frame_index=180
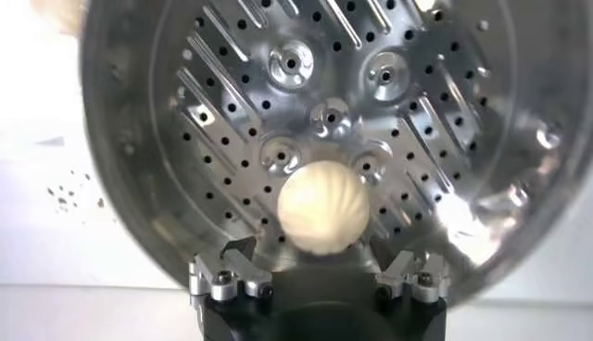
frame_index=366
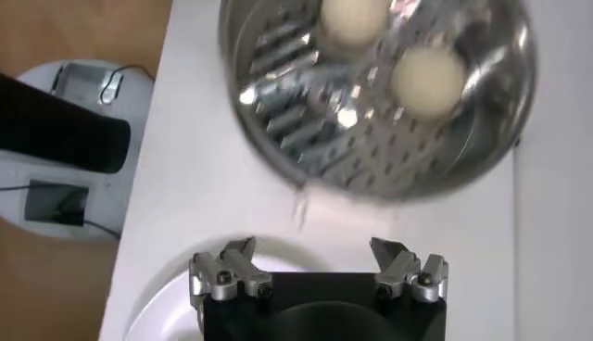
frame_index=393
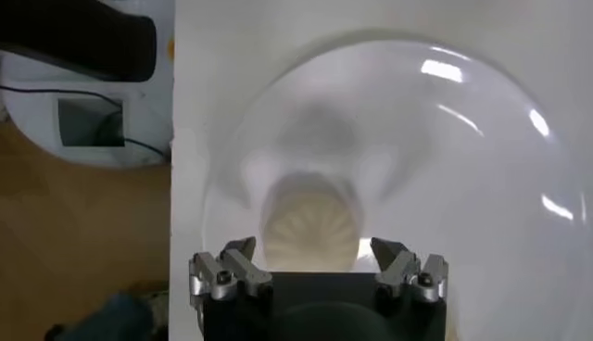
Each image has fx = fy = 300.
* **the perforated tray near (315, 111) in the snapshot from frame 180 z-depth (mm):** 238
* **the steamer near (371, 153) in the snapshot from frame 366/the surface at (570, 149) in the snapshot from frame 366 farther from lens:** surface at (570, 149) in the snapshot from frame 366
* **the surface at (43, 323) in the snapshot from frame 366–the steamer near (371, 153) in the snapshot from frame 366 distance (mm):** 1336
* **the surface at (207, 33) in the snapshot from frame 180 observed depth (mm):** 218
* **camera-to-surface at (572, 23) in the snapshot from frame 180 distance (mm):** 168
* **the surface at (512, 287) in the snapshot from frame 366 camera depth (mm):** 460
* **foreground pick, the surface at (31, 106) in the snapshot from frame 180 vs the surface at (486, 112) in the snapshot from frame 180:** surface at (486, 112) in the snapshot from frame 180
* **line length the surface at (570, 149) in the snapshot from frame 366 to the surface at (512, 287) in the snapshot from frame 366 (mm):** 218
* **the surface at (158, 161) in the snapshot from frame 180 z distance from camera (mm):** 236
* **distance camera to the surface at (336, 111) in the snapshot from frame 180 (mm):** 238
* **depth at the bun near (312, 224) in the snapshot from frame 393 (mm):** 261
